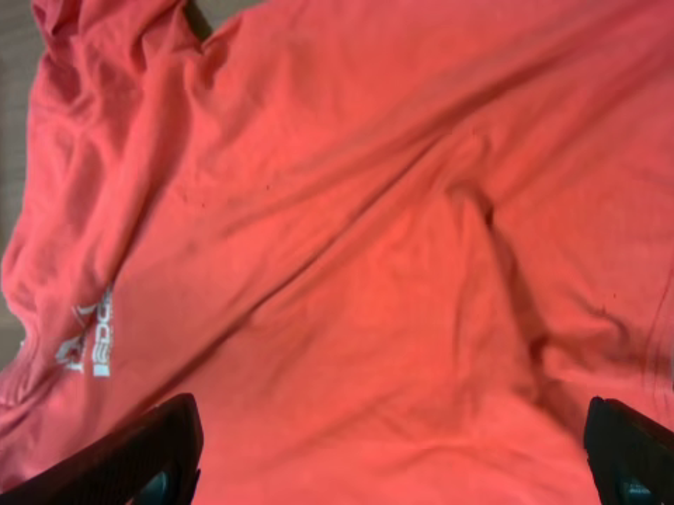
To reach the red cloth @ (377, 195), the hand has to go left.
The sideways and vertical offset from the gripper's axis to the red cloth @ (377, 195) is 20 millimetres left and 27 millimetres down.
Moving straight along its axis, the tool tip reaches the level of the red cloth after 239 millimetres.
